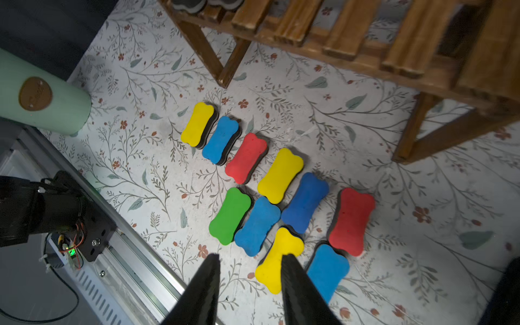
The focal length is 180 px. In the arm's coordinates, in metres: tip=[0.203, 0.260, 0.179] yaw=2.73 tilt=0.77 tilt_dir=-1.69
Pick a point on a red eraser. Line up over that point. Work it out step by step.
Red eraser: pixel (356, 204)
Going straight down, the gripper lands at: (283, 233)
Gap right in the image ≈ 0.090 m
Gap up in the image ≈ 0.034 m
Image right, in the arm's axes = (cos(yaw), sin(yaw)) = (cos(2.73), sin(2.73)) = (-0.916, 0.400)
Image up, in the arm's axes = (-sin(yaw), cos(yaw)) = (-0.400, -0.916)
Move = gap right · image right + gap up · image up = 0.090 · (-0.916, 0.400) + 0.034 · (-0.400, -0.916) = (-0.096, 0.005) m
Target = tip + move = (0.203, 0.260) + (-0.096, 0.005) = (0.107, 0.265) m
Distance to move = √((-0.096)² + 0.005²) = 0.096 m
Already lined up (within 0.02 m)? 0.096 ≥ 0.02, so no
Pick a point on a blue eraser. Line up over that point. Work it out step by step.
Blue eraser: pixel (250, 236)
Going straight down, the gripper lands at: (283, 233)
Gap right in the image ≈ -0.045 m
Gap up in the image ≈ -0.004 m
Image right, in the arm's axes = (cos(yaw), sin(yaw)) = (cos(2.73), sin(2.73)) = (-0.916, 0.400)
Image up, in the arm's axes = (-sin(yaw), cos(yaw)) = (-0.400, -0.916)
Move = gap right · image right + gap up · image up = -0.045 · (-0.916, 0.400) + (-0.004) · (-0.400, -0.916) = (0.043, -0.014) m
Target = tip + move = (0.203, 0.260) + (0.043, -0.014) = (0.246, 0.246) m
Distance to move = √(0.043² + (-0.014)²) = 0.045 m
Already lined up (within 0.02 m)? 0.045 ≥ 0.02, so no
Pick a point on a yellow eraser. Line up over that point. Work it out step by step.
Yellow eraser: pixel (288, 165)
Going straight down, the gripper lands at: (283, 233)
Gap right in the image ≈ 0.010 m
Gap up in the image ≈ 0.084 m
Image right, in the arm's axes = (cos(yaw), sin(yaw)) = (cos(2.73), sin(2.73)) = (-0.916, 0.400)
Image up, in the arm's axes = (-sin(yaw), cos(yaw)) = (-0.400, -0.916)
Move = gap right · image right + gap up · image up = 0.010 · (-0.916, 0.400) + 0.084 · (-0.400, -0.916) = (-0.043, -0.073) m
Target = tip + move = (0.203, 0.260) + (-0.043, -0.073) = (0.160, 0.187) m
Distance to move = √((-0.043)² + (-0.073)²) = 0.085 m
Already lined up (within 0.02 m)? 0.085 ≥ 0.02, so no
